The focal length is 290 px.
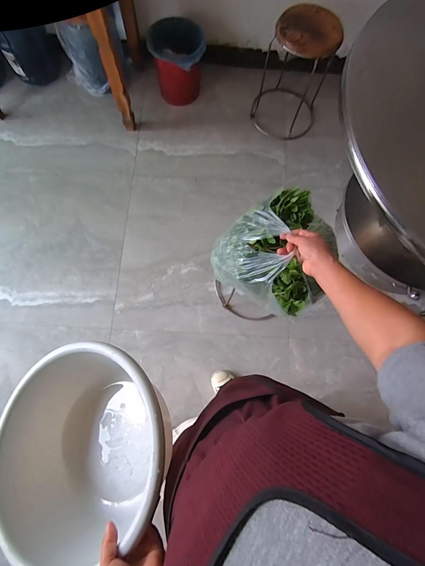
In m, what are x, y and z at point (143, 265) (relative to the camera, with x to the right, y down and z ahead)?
(-0.333, -0.084, 1.389)

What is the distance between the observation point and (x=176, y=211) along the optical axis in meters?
1.470

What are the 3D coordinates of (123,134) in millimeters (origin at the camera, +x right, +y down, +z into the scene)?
(-479, -797, 1550)

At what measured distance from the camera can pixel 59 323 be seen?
1.280m

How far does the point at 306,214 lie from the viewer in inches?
26.13

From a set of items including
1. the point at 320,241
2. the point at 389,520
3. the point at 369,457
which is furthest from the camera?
the point at 320,241

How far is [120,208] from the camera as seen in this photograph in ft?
4.768

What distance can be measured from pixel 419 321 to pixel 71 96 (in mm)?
2048

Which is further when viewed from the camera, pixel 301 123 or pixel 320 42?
pixel 301 123

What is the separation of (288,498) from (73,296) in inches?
52.27

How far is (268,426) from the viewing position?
0.884 ft

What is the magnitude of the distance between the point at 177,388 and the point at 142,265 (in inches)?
23.32

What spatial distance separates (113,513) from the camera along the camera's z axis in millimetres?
554

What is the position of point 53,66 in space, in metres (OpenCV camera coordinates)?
(-0.884, -1.205, 1.606)

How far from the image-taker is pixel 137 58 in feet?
5.392

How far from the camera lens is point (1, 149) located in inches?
60.92

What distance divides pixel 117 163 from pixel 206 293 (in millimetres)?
835

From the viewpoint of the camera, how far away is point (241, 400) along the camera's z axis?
17.89 inches

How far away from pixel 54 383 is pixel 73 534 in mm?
278

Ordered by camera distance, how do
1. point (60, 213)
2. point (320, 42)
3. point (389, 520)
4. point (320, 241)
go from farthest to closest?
point (60, 213) → point (320, 42) → point (320, 241) → point (389, 520)

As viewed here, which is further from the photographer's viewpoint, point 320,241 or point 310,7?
point 310,7

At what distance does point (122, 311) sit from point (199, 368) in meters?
0.438

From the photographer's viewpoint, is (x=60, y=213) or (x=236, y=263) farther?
(x=60, y=213)
